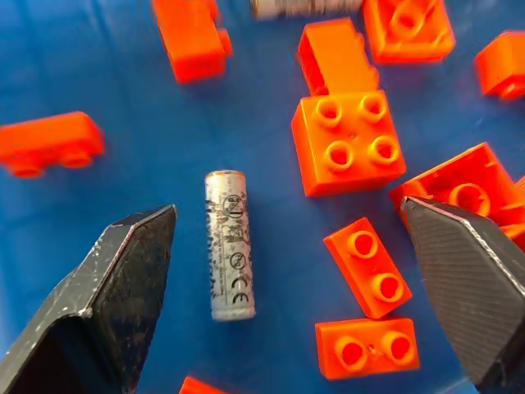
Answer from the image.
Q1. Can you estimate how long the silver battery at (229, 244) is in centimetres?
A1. 4.8

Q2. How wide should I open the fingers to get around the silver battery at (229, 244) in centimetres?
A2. 1.3

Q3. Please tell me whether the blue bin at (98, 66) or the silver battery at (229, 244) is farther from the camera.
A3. blue bin

